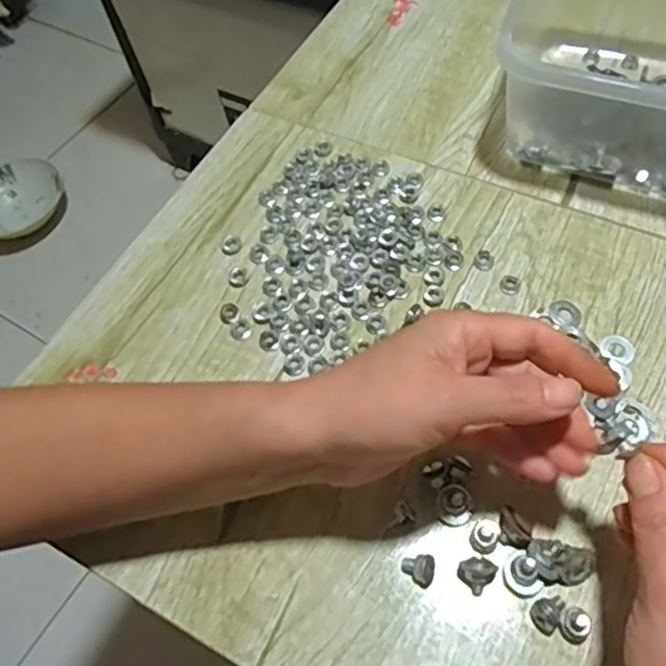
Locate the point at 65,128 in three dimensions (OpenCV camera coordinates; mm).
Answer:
(-487, -376, 1178)

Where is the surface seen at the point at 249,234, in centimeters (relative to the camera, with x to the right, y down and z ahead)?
(-5.3, -6.5, 41.9)

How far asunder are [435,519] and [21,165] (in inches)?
38.98

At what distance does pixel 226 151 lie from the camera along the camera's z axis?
457 millimetres

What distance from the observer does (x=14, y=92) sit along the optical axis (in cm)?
132.3

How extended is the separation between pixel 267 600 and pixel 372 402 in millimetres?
120

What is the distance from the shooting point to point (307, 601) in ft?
1.047

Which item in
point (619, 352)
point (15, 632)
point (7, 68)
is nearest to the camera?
point (619, 352)

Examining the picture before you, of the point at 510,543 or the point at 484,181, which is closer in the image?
the point at 510,543

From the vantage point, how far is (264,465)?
277 millimetres

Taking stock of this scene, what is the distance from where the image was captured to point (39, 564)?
0.840 m

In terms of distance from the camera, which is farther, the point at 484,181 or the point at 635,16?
the point at 635,16

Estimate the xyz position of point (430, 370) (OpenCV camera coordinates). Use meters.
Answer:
(0.039, 0.013, 0.262)

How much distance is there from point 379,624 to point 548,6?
456 mm

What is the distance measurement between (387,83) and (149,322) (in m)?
0.251

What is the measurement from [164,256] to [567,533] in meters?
0.276

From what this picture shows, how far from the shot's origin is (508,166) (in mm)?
428

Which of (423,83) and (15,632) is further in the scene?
(15,632)

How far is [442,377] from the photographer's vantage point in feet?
0.855

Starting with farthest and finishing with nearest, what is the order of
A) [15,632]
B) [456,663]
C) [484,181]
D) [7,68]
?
1. [7,68]
2. [15,632]
3. [484,181]
4. [456,663]

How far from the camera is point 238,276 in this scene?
40.6 cm

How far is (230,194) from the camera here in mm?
438

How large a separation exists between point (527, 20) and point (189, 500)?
423 millimetres
